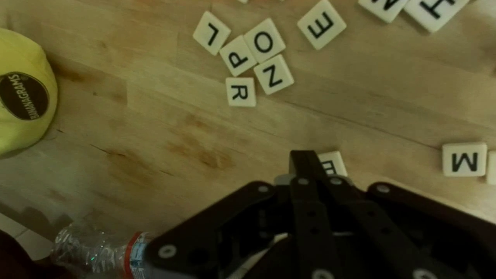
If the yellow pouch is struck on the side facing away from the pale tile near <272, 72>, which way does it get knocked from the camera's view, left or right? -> right
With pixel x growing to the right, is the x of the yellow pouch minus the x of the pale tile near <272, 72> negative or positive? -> negative
